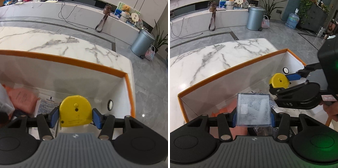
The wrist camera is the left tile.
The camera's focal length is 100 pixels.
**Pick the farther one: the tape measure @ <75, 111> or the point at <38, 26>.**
point at <38, 26>

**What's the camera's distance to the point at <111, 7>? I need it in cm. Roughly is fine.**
105

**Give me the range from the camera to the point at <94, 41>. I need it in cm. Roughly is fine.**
116

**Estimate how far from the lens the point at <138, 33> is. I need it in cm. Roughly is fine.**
115

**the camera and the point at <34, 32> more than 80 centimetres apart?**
no

